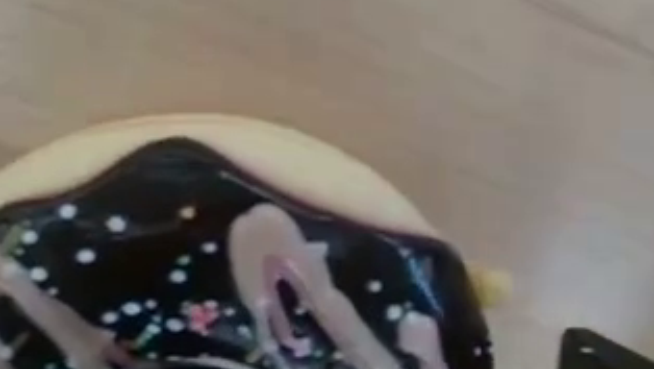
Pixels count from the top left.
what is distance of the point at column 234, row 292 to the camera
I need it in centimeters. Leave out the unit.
7.9

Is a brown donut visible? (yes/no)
yes

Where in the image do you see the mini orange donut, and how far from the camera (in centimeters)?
not found

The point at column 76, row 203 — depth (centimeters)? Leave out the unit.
7.8

